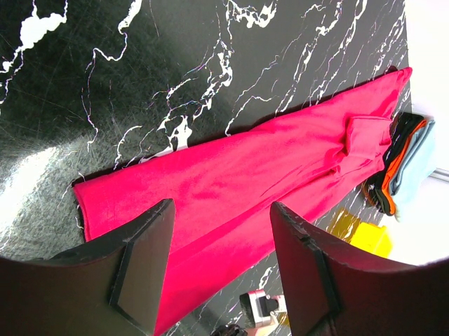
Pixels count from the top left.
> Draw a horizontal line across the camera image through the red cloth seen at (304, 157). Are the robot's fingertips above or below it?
below
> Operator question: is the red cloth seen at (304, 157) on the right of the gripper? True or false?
true
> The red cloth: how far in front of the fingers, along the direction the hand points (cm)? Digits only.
18.3
